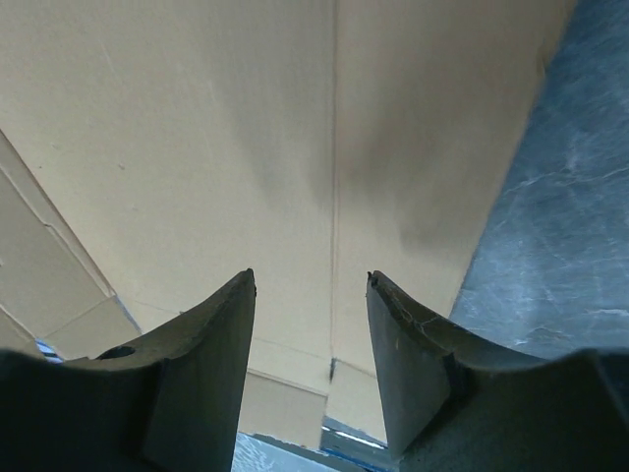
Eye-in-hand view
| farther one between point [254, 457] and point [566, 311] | point [254, 457] |
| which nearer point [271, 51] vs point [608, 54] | point [608, 54] |
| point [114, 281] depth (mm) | 324 |
